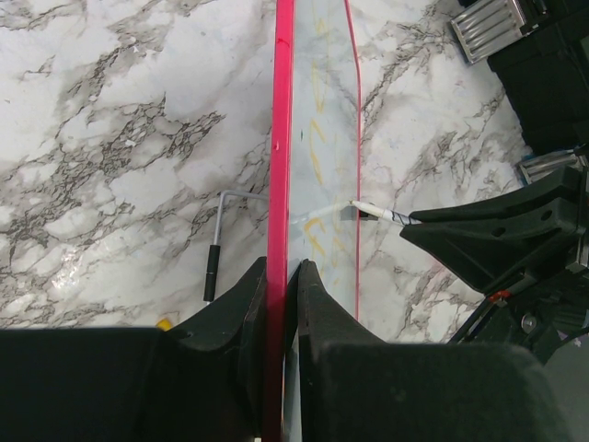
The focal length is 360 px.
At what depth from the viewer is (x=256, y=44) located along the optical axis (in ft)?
1.21

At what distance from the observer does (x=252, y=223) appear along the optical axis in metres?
0.36

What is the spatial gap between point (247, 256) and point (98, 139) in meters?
0.17

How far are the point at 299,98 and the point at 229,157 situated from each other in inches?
8.85

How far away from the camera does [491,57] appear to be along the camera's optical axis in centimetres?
49.3

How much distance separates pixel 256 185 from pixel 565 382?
559 mm

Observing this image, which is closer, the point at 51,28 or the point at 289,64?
the point at 289,64

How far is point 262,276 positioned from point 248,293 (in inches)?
0.61

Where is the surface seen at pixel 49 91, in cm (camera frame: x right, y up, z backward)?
(-20.7, 11.2, -29.7)

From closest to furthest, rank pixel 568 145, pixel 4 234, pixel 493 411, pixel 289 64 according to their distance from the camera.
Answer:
pixel 493 411, pixel 289 64, pixel 4 234, pixel 568 145

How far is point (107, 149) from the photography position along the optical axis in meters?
0.31

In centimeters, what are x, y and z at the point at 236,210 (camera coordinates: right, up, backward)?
(-5.9, 1.5, -35.7)

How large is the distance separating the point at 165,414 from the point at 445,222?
0.912 ft

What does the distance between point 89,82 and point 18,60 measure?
2.01 inches

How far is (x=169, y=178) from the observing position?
333mm

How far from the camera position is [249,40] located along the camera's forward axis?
1.205 ft

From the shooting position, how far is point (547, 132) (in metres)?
0.49

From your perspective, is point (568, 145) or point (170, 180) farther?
point (568, 145)

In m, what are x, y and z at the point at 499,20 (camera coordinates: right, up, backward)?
(0.248, 0.250, -0.436)

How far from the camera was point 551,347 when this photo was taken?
534mm

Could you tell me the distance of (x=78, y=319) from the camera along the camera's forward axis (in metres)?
0.30

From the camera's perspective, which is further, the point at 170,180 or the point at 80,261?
the point at 170,180

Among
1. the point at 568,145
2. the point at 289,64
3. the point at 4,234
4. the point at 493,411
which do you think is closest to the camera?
the point at 493,411
